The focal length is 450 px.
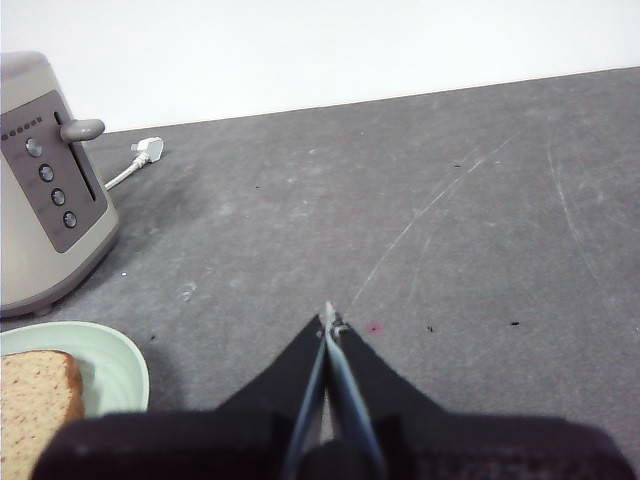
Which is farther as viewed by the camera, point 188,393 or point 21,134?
point 21,134

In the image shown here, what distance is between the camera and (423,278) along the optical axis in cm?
34.1

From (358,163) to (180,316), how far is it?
11.38 inches

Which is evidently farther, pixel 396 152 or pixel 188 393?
pixel 396 152

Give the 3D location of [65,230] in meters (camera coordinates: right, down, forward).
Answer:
(-0.212, -0.007, 0.366)

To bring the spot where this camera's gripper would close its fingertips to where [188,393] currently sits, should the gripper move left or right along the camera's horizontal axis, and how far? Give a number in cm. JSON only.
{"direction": "left", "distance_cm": 8.7}

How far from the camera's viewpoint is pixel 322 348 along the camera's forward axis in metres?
0.109

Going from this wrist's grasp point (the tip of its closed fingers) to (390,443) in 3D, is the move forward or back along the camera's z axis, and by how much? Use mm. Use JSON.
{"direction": "back", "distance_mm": 60}

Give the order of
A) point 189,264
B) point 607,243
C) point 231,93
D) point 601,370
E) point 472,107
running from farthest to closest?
point 231,93 > point 472,107 > point 189,264 > point 607,243 > point 601,370

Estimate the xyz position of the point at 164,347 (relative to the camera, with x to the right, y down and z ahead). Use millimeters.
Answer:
(-115, 77, 318)

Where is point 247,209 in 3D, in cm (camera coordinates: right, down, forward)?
(-8.6, -3.1, 48.2)

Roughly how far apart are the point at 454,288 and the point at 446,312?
2.7 cm

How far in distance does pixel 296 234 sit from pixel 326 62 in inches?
16.67

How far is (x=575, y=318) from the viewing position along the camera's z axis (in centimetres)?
28.6

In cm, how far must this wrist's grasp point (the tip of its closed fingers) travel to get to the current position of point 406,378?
15.9

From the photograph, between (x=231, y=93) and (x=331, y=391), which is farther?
(x=231, y=93)

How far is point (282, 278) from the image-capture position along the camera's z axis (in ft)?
1.205

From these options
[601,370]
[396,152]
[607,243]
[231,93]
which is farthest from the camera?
[231,93]

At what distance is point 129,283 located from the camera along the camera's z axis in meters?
0.392

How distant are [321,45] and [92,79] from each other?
40.2 cm

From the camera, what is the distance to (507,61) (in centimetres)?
70.7

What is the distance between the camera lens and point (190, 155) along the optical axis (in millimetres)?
653

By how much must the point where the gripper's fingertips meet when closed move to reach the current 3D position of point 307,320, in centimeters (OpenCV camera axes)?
(-1.6, 2.9, 19.8)

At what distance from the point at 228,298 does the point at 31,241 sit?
0.151 meters

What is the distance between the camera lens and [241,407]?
0.260 ft

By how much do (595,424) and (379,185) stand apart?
308 millimetres

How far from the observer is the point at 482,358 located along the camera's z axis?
271 millimetres
